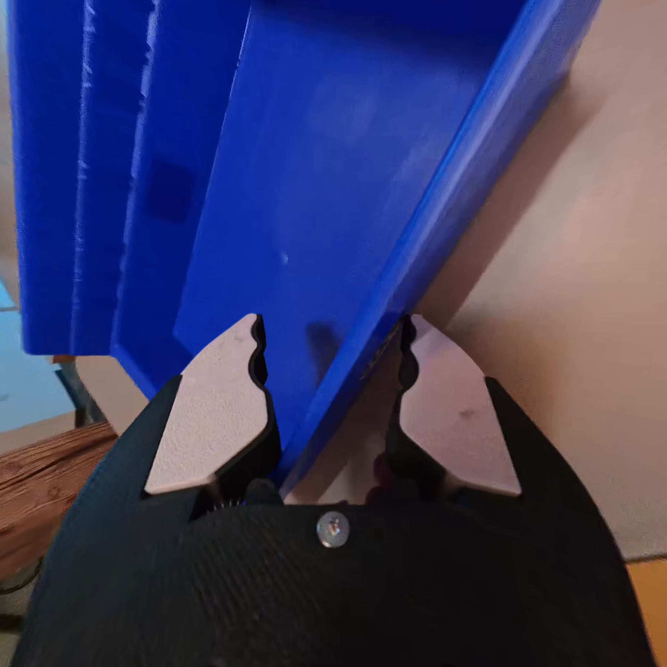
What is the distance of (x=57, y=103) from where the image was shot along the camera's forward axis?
143 millimetres

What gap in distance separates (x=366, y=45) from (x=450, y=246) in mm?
118

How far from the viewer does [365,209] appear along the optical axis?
159 millimetres

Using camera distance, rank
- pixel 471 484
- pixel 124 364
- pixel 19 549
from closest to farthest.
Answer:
pixel 471 484 < pixel 124 364 < pixel 19 549

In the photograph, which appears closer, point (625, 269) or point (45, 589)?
point (45, 589)

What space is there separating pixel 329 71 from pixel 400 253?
15.2 centimetres

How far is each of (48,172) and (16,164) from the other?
0.039 feet

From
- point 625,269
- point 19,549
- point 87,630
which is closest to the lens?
point 87,630

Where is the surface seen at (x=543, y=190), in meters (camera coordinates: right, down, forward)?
(0.089, -0.061, 0.119)

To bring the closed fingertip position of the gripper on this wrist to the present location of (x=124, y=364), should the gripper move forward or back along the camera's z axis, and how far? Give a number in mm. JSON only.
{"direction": "forward", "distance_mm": 92}

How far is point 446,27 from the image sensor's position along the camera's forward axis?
0.406 ft

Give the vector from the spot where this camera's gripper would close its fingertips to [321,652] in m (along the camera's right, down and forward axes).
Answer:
(-0.002, 0.051, -0.107)

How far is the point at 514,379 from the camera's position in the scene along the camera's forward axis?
5.32 inches

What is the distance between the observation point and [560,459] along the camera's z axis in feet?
0.215

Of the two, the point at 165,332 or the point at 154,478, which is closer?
the point at 154,478

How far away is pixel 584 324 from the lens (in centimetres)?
11.8

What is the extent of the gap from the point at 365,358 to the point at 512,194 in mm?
102

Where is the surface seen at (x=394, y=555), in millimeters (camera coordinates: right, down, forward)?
(10, 37, 47)

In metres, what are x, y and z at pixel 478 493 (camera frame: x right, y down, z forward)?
(0.031, 0.034, 0.059)

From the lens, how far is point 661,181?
10.1cm

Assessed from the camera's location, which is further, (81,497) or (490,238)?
(490,238)

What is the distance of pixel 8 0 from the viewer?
118 mm

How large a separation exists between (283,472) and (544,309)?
131mm

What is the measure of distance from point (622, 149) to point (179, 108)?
9.09 inches

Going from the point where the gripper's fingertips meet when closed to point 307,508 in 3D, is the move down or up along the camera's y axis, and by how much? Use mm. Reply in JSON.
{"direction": "down", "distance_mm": 41}

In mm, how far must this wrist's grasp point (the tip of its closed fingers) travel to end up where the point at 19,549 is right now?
835

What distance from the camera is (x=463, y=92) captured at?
0.412ft
